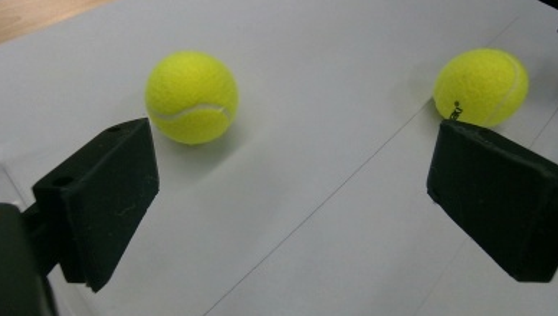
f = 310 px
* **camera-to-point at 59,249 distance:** 65 millimetres.
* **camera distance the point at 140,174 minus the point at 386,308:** -117 millimetres.
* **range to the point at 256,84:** 284 millimetres.
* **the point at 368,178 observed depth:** 249 millimetres.
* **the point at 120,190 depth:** 76 millimetres.
